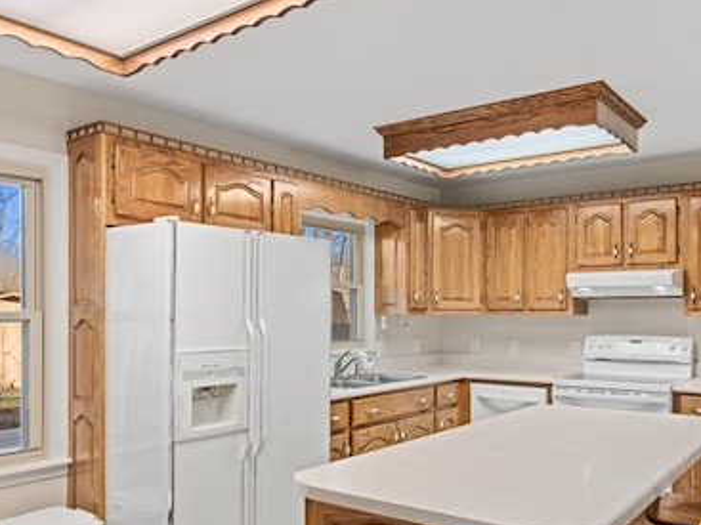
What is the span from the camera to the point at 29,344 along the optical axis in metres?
3.22

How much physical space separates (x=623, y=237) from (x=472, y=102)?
1696mm

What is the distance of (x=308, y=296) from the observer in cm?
344

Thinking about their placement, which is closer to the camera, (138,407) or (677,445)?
(677,445)

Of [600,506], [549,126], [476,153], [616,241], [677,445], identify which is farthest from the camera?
[616,241]

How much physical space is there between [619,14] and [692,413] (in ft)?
7.94

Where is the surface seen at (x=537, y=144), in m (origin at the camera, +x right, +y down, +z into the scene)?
(0.91, -0.57, 3.26)

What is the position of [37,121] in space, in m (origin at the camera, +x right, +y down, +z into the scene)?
(-1.35, -0.61, 3.25)

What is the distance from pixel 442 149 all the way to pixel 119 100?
1.58 m

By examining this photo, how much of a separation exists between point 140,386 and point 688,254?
325cm

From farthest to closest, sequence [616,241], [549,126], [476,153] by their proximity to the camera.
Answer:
[616,241], [476,153], [549,126]

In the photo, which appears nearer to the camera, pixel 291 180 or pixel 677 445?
pixel 677 445

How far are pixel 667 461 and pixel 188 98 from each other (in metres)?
2.70

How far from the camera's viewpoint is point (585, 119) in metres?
2.87

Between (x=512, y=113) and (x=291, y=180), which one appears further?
(x=291, y=180)

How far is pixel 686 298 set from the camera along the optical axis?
4091mm

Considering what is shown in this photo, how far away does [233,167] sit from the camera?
11.8 feet

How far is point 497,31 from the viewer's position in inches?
99.1

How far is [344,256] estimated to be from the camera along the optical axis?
4976mm

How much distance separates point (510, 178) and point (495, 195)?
209mm

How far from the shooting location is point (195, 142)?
385cm

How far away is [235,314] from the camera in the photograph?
312cm

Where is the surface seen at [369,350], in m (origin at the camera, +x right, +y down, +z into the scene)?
(0.15, 0.64, 4.93)
